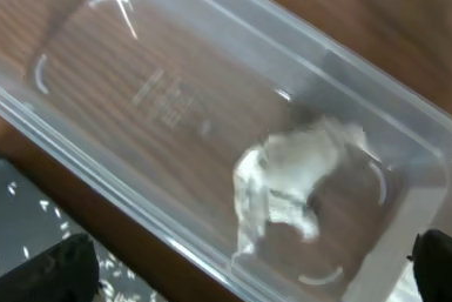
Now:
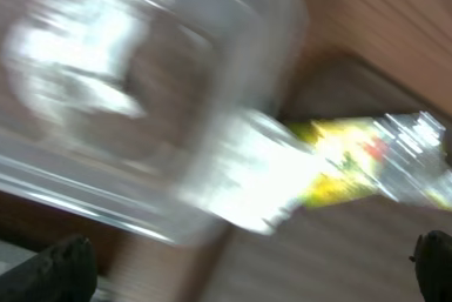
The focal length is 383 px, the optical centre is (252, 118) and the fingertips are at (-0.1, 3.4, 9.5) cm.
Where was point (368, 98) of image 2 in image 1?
out of view
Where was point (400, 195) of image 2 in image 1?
out of view
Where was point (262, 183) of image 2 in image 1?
out of view
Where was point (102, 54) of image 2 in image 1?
[299, 180]
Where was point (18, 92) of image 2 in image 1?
[231, 201]
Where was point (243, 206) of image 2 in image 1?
out of view
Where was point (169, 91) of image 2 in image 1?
[351, 219]
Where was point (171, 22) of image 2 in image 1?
[362, 159]
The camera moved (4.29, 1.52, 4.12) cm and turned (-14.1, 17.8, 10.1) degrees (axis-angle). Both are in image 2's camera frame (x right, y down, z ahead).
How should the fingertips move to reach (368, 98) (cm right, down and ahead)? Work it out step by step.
Match in image 1: out of view, so can't triangulate
Depth by eye ≈ 30.4 cm
Right of the camera = (x − centre x) × depth ÷ focal length = (368 − 252) × 30.4 ÷ 383 = 9.2 cm
Down from the camera = (y − centre y) × depth ÷ focal length = (98 − 118) × 30.4 ÷ 383 = -1.6 cm
From the fingertips = (right, down, depth) − fingertips = (9.2, -1.6, 30.4) − (-0.1, 3.4, 9.5) = (9.3, -5.0, 20.9) cm
Between the fingers? no
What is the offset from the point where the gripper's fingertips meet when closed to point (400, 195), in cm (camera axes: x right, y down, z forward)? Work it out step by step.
Match in image 1: out of view, so can't triangulate
Depth by eye ≈ 31.4 cm
Right of the camera ≈ 12.3 cm
Down from the camera ≈ 6.4 cm
From the fingertips = (right, down, depth) − fingertips = (12.3, 6.4, 31.4) − (-0.1, 3.4, 9.5) = (12.4, 3.0, 21.9) cm
Between the fingers? no
